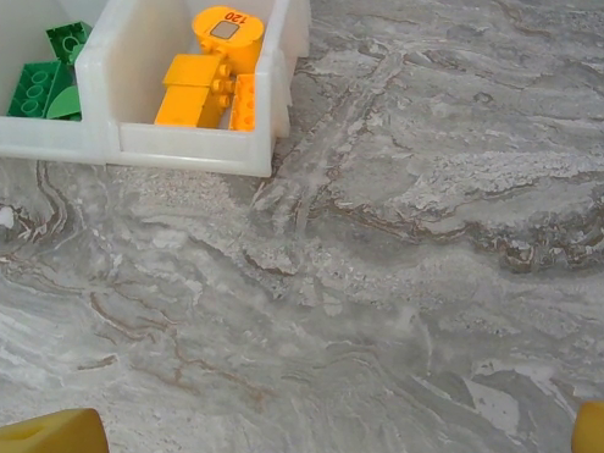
> Where along the depth axis is point <600, 336>, counting from the camera?
0.264 m
> How far does the camera sit from point <420, 78>?
0.387 m
> Point <327, 122> and point <78, 398>: which of them is farther from the lens?
point <327, 122>
> Check whether the distance from the camera to point <437, 329> is below 0.5 m. (Y/N)
Y
> What's the range from the camera to point <427, 202>?
0.326 m
> Let me know whether point <276, 171> is farther from the camera than 0.2 m. (Y/N)
Y
> Taking depth into account, what's the distance between point <427, 202> and point <327, 122>?
0.104 m
